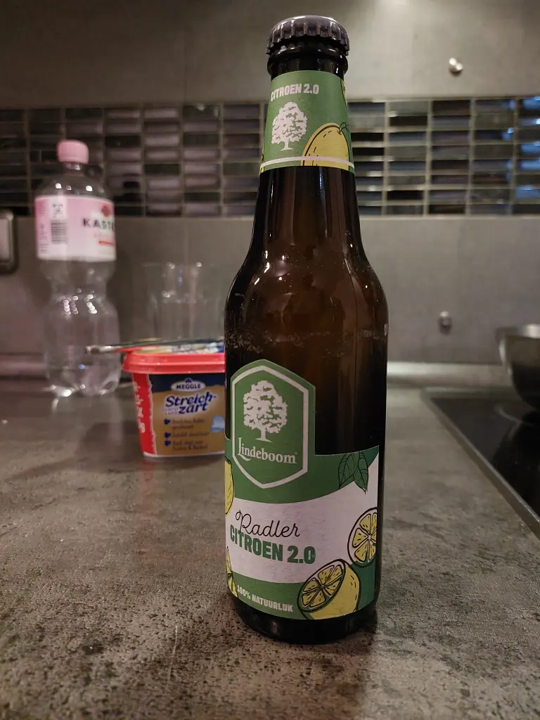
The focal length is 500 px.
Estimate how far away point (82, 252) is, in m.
0.543
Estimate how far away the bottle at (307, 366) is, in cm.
18.8
